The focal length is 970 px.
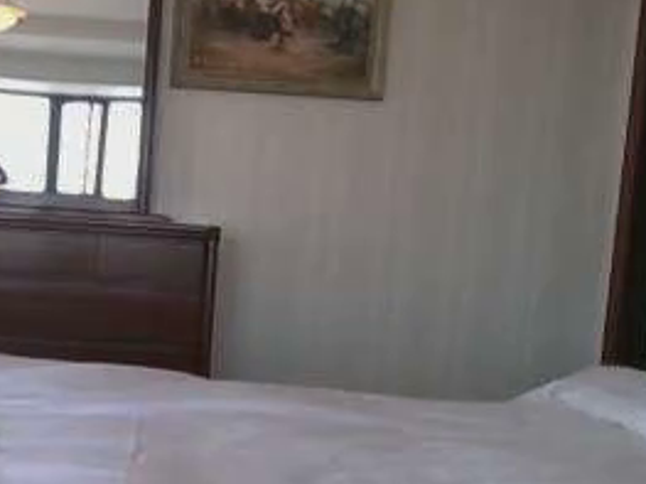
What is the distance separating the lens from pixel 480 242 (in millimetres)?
3871

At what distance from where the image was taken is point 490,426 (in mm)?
1534

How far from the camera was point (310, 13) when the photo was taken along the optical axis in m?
3.706

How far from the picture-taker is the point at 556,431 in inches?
60.20

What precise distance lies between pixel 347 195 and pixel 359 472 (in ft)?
8.766

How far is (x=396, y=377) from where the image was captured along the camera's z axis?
12.548 feet

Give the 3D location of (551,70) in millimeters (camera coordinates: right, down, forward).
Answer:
(838, -640, 3902)

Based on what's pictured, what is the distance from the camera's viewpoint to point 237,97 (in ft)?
12.049

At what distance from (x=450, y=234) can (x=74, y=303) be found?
150.5cm

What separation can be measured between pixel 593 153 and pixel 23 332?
225.9 cm

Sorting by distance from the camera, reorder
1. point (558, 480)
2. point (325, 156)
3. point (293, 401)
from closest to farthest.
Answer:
1. point (558, 480)
2. point (293, 401)
3. point (325, 156)

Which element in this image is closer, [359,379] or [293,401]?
[293,401]

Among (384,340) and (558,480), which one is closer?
(558,480)

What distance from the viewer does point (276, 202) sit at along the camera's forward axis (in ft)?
12.186

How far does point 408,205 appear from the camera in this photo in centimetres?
381.4

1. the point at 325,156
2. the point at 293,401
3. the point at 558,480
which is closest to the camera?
the point at 558,480

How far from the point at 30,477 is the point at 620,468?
0.731 metres

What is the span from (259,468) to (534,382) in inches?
116.82

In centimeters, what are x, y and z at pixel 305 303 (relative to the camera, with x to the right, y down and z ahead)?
(-7.4, 23.9, 374.9)

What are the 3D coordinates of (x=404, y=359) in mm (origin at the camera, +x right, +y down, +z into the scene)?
(300, 460, 3828)

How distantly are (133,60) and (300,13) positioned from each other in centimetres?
64.7

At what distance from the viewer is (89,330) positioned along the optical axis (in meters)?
3.103
